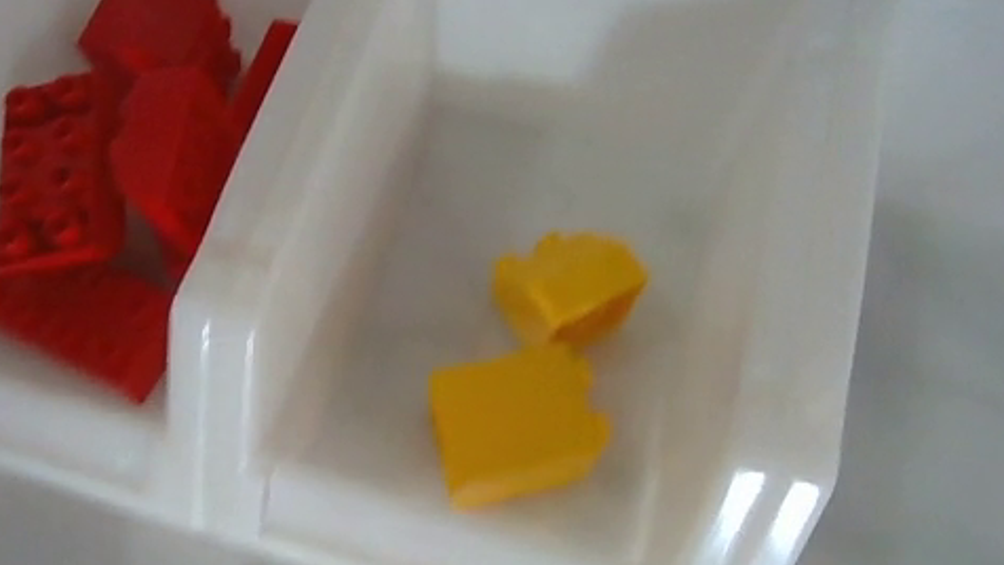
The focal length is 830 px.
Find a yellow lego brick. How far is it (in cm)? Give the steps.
Pixel: (517, 426)
Edges: (439, 442), (586, 406)
Span in pixels = √((586 − 439)² + (442 − 406)²) = 151 px
Actual span ≈ 4.0 cm
Depth = focal length × actual span / span in pixels = 830 × 4.0 / 151 = 22.0 cm
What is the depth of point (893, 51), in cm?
21.4
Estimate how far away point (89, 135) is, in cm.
24.4
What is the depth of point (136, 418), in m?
0.211
